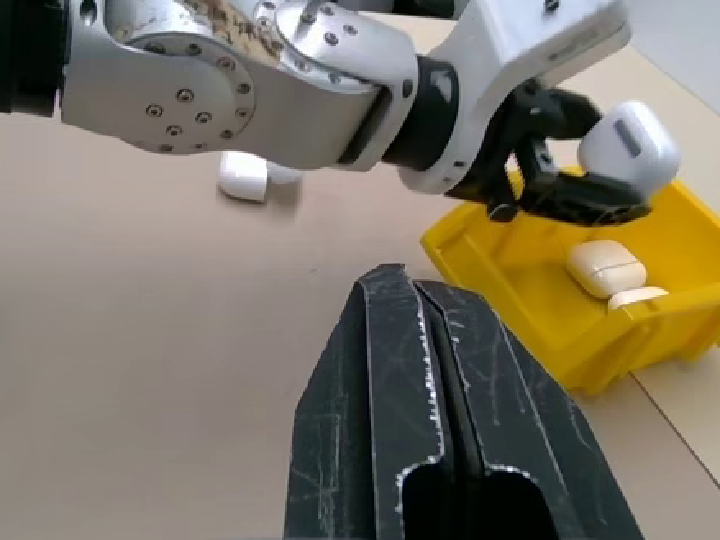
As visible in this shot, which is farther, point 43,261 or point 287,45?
point 43,261

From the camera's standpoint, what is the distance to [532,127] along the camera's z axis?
0.28 m

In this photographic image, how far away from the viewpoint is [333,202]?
1.385ft

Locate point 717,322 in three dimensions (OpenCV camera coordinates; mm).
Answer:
(202, 30, 362)

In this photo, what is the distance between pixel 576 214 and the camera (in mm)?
311

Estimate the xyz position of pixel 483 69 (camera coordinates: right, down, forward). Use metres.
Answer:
(0.050, -0.081, 0.258)

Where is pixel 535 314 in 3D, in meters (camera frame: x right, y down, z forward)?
(0.106, 0.027, 0.391)

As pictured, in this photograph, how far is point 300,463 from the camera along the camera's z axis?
62 millimetres

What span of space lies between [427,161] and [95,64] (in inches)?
5.47

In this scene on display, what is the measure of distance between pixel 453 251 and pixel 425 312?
28.9 cm

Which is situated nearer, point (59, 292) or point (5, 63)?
point (5, 63)

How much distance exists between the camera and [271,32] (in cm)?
23.2

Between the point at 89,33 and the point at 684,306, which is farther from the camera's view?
the point at 684,306

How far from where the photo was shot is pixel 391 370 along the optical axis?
68mm

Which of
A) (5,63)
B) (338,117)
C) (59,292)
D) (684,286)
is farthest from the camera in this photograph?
(684,286)

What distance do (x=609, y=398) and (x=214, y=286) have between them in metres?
0.22

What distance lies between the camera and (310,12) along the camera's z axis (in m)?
0.24

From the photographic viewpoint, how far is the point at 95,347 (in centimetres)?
30.0

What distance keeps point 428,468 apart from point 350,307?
1.03 inches

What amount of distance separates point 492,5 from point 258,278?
0.18 m

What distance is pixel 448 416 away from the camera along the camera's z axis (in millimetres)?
66

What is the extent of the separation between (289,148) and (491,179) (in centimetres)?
9.8

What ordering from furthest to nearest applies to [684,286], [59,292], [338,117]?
1. [684,286]
2. [59,292]
3. [338,117]
